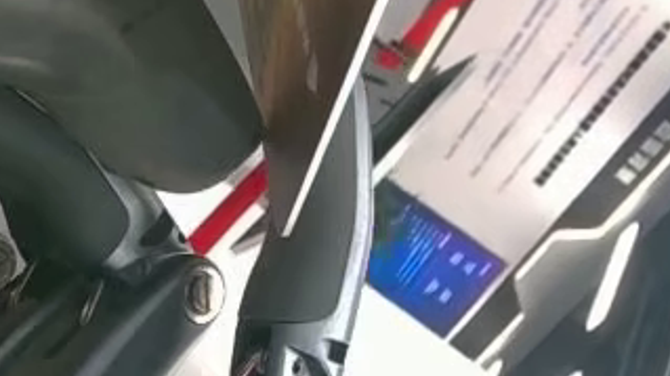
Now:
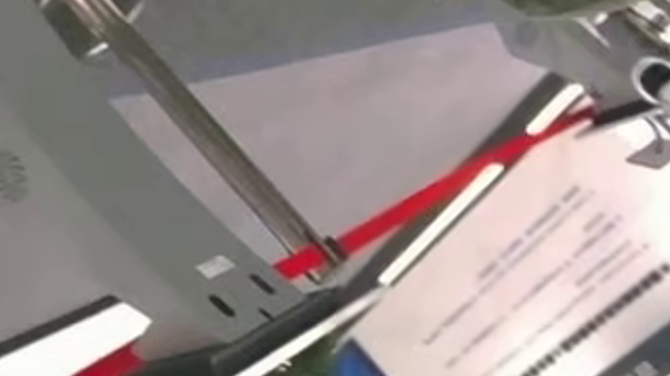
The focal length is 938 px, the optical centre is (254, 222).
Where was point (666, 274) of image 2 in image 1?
[669, 31]
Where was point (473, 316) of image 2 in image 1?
[488, 120]
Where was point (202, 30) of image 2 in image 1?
out of view
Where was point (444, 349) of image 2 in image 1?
[466, 160]
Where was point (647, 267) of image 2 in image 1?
[650, 29]
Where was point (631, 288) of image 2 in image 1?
[637, 54]
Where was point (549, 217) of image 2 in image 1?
[543, 3]
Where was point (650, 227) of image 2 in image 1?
out of view
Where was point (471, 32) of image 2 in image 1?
out of view
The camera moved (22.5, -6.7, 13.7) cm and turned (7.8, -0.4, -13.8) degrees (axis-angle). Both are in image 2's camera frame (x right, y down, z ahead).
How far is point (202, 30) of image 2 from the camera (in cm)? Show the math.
In image 1: out of view, so can't triangulate
Estimated depth ≈ 292.5 cm
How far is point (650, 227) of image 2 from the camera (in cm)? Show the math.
In image 1: out of view, so can't triangulate
Estimated depth ≈ 574.9 cm
